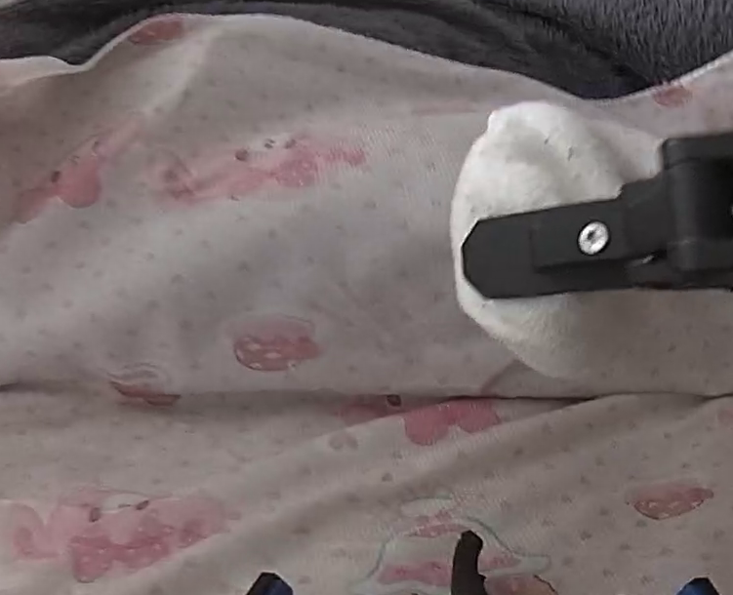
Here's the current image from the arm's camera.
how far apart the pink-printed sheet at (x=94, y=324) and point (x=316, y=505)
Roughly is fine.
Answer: approximately 0.10 m
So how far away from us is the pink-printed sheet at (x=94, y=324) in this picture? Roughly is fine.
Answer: approximately 0.20 m
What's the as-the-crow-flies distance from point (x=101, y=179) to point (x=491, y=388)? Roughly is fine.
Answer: approximately 0.17 m
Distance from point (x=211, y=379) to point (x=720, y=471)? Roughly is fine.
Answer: approximately 0.19 m
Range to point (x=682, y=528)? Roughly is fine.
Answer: approximately 0.16 m
